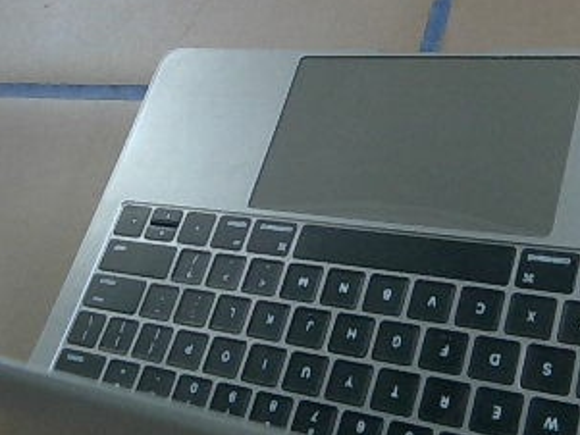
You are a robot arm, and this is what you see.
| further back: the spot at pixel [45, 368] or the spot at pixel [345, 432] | the spot at pixel [45, 368] |
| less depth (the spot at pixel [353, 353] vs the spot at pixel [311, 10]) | the spot at pixel [353, 353] |
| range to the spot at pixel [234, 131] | 43.2 cm |
